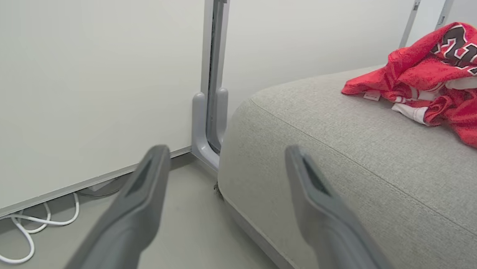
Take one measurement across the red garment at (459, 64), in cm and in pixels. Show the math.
Actual span ≈ 15.1 cm
Opposite edges: (435, 125), (474, 28)
Apparent span = sqrt((474 - 435)^2 + (125 - 28)^2) = 105 px
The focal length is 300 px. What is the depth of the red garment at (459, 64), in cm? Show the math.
Distance = focal length * actual span / apparent span = 300 * 15.1 / 105 = 43.1 cm
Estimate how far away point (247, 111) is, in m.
0.573
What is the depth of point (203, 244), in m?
0.681
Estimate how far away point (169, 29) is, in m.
0.686
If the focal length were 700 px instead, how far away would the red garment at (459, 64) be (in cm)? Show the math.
Distance = focal length * actual span / apparent span = 700 * 15.1 / 105 = 100.7 cm
